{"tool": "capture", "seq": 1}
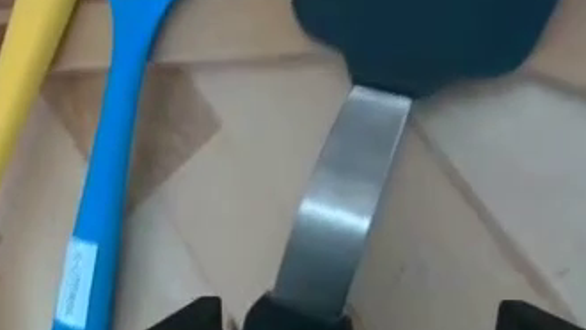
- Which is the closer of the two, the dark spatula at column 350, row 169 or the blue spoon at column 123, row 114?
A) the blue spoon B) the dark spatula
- B
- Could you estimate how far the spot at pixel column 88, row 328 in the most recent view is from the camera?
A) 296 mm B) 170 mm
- B
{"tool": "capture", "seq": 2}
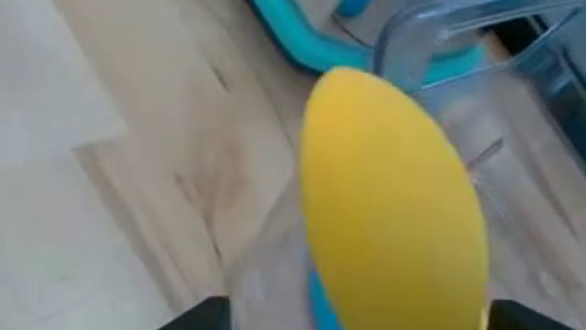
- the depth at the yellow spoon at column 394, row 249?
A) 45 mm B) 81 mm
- B
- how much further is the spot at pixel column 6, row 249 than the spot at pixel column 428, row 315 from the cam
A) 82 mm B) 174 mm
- A
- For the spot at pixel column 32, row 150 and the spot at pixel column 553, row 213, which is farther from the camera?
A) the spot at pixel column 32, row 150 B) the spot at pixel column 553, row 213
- B
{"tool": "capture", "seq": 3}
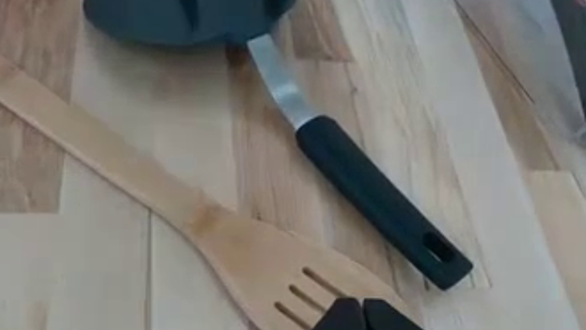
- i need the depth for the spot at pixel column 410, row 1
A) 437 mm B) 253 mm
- A
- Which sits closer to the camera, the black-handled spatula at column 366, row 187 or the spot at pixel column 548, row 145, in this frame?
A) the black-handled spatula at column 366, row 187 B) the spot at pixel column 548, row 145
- A
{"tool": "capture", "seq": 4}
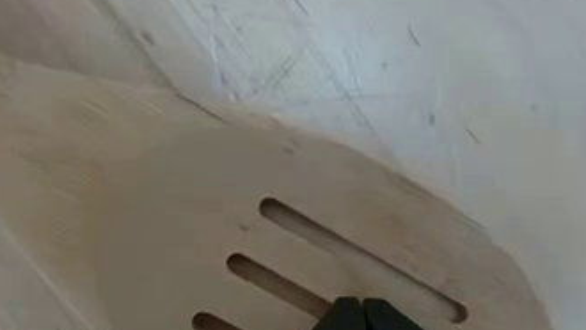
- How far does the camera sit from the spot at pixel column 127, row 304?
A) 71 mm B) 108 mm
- B
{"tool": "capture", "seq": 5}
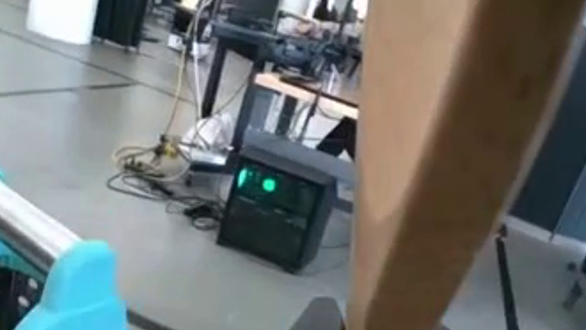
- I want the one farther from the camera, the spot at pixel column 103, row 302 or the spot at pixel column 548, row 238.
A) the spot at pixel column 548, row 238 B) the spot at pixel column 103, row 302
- A
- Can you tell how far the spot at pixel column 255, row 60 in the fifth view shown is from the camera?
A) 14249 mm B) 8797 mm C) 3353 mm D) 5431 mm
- C
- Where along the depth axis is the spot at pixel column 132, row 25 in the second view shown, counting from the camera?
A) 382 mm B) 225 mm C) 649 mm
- B
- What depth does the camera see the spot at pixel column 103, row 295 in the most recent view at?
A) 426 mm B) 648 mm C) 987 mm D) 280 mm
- D
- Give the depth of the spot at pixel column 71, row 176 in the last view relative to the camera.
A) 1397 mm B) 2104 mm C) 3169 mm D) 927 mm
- C
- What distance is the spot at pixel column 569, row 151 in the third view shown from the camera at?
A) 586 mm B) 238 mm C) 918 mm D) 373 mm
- D
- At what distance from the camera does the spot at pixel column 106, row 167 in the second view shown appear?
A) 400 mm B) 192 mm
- B
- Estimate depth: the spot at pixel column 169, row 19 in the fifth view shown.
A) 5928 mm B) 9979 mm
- A
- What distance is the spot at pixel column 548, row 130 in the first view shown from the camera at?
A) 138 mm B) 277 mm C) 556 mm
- A
